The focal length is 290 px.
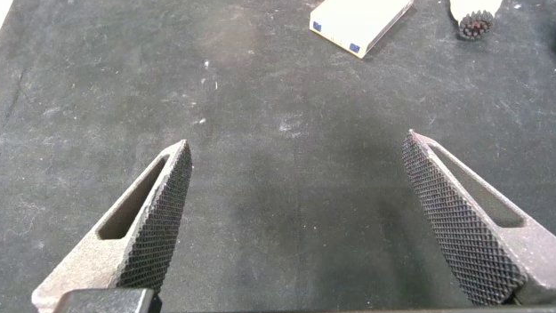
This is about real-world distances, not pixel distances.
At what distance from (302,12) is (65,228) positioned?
0.918 ft

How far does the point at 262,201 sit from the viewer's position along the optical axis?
0.684ft

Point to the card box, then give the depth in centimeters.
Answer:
(361, 21), 26.1 centimeters

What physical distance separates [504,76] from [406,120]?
10.7 centimetres

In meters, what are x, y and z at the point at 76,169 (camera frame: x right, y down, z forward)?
(-0.155, 0.010, 0.218)

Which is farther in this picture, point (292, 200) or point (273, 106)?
point (273, 106)

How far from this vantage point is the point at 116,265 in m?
0.068

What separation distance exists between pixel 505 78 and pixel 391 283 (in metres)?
0.211

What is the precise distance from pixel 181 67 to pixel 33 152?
13.8cm

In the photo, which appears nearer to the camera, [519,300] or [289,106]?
[519,300]

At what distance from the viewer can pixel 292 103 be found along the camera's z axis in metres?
0.243

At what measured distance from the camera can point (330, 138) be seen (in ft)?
0.753

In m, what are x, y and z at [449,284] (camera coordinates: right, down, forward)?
(0.111, 0.083, 0.186)

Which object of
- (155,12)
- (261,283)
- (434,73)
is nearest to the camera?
(261,283)

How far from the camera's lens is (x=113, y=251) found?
72 mm

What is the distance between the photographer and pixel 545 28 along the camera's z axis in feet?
0.924

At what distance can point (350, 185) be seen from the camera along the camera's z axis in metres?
0.213

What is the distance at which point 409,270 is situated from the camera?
0.621 feet
